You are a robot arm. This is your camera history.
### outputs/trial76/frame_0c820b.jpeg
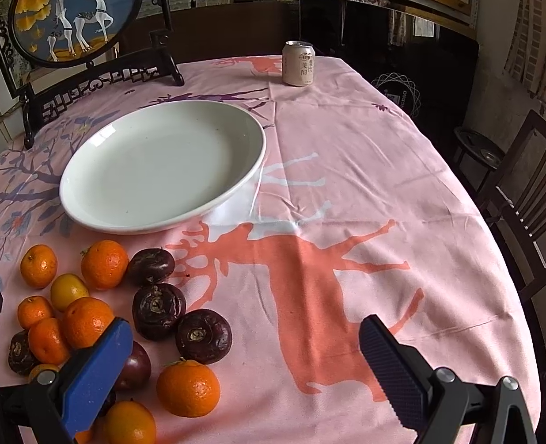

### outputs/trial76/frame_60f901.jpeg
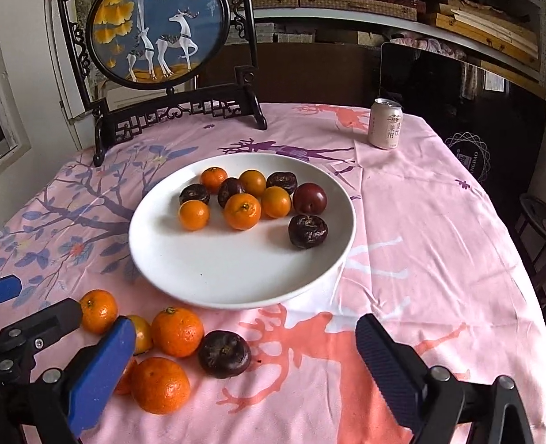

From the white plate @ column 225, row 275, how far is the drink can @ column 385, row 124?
15.7 inches.
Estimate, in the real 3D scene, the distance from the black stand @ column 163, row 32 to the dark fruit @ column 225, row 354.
23.1 inches.
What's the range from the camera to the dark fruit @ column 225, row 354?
7.4 inches.
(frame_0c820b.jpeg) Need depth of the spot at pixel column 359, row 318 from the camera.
7.6 inches.
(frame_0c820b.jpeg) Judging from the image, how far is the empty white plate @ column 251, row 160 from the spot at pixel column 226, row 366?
7.9 inches.
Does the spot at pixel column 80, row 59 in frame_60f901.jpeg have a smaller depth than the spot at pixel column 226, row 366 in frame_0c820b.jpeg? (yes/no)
No.
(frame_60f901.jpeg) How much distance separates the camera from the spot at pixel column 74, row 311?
4.4 inches.
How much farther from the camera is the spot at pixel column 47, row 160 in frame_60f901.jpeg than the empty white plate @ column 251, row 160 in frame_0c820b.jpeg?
29.6 inches.
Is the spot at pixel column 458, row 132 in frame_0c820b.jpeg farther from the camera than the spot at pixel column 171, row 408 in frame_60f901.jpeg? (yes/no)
Yes.
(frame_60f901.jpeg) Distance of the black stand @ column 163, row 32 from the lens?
17.0 inches.
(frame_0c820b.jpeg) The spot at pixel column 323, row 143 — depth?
13.8 inches.
